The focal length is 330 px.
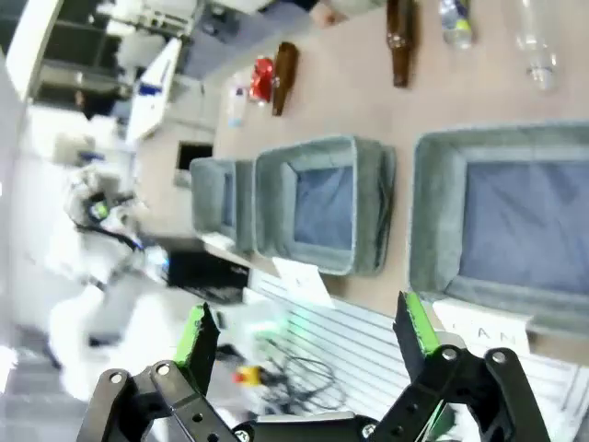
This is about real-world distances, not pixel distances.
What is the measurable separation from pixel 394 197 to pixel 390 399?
0.46m

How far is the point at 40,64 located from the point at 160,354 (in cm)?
542.1

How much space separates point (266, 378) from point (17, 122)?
5.18 metres

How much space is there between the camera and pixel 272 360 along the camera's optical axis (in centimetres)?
95.4

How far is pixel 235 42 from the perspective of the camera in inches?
119.02

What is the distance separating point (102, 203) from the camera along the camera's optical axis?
760 mm

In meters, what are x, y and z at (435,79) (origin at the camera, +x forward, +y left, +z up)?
(0.482, -0.233, 0.242)

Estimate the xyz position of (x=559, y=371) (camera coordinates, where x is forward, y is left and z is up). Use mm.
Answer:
(394, -441, -239)

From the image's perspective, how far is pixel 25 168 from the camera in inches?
153.90

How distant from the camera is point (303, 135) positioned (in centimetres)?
74.8

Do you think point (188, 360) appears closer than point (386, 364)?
Yes

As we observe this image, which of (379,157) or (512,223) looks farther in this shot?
(379,157)

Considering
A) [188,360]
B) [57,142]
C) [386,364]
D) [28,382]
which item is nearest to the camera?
[188,360]

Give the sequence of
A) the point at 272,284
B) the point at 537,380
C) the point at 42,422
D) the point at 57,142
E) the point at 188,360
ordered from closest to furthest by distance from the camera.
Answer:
the point at 188,360 < the point at 537,380 < the point at 272,284 < the point at 42,422 < the point at 57,142

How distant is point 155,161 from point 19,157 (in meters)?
3.69

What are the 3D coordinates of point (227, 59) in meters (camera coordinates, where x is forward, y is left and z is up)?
(3.109, 0.673, 1.718)

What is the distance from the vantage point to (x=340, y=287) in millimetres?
631

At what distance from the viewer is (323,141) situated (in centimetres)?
55.1

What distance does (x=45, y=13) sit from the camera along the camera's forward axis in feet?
10.25

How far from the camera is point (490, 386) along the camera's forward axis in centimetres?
8.4

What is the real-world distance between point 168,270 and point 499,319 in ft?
5.66

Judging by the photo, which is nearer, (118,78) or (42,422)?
(42,422)

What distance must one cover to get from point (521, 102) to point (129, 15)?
4.77m
